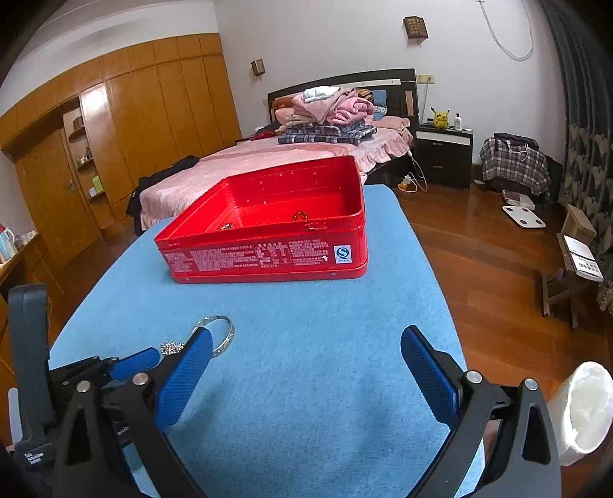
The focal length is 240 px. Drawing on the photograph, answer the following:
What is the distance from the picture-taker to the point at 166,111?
2292 mm

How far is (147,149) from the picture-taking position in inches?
91.07

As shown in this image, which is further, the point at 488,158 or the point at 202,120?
the point at 202,120

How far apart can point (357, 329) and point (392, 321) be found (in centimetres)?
3.0

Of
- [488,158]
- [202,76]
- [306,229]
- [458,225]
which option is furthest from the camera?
[202,76]

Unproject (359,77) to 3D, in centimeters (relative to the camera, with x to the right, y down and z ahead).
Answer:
(53.3, -184.4, 179.1)

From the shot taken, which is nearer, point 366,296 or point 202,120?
point 366,296

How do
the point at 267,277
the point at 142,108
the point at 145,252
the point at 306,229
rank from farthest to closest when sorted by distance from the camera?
1. the point at 142,108
2. the point at 145,252
3. the point at 267,277
4. the point at 306,229

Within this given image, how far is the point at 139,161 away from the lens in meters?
2.28

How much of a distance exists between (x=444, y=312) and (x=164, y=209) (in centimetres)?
122.6

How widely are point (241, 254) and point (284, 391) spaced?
13.7cm

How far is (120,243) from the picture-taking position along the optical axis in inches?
82.14

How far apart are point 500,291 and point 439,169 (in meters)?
1.23

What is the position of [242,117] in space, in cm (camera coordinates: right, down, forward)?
(-102.2, -228.5, 314.4)

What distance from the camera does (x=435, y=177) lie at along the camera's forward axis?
1629 millimetres

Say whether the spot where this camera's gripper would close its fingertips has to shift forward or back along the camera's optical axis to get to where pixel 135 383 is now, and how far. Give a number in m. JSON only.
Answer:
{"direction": "back", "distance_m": 0.072}

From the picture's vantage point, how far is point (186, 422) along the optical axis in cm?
13.0

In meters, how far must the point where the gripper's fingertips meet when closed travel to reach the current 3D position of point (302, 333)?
0.06

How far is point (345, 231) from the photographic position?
0.646ft

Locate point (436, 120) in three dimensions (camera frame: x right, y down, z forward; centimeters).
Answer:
(103.1, -111.1, 140.5)

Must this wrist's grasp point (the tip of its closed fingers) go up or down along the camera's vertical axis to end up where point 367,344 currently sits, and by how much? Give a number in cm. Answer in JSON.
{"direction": "down", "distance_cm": 2.7}

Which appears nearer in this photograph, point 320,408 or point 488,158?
point 320,408

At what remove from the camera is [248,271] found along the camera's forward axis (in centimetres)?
24.1

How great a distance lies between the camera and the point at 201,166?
150.9 cm

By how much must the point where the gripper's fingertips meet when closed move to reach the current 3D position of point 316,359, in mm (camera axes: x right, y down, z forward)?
(6, 37, 36)

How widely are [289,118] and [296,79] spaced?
1538 mm

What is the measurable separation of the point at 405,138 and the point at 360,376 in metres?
2.02
